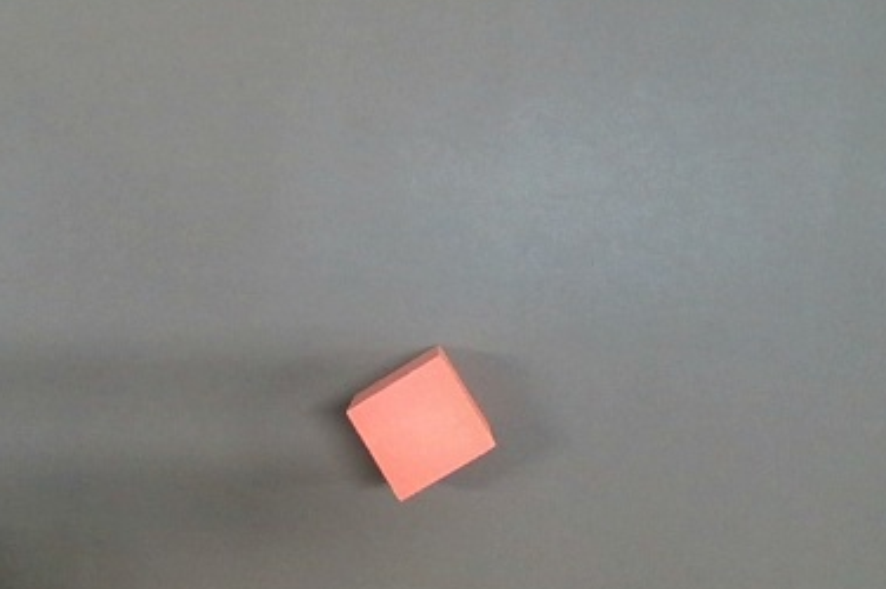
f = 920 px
Measured across, the orange block at (418,420) comes to 6.4 cm.
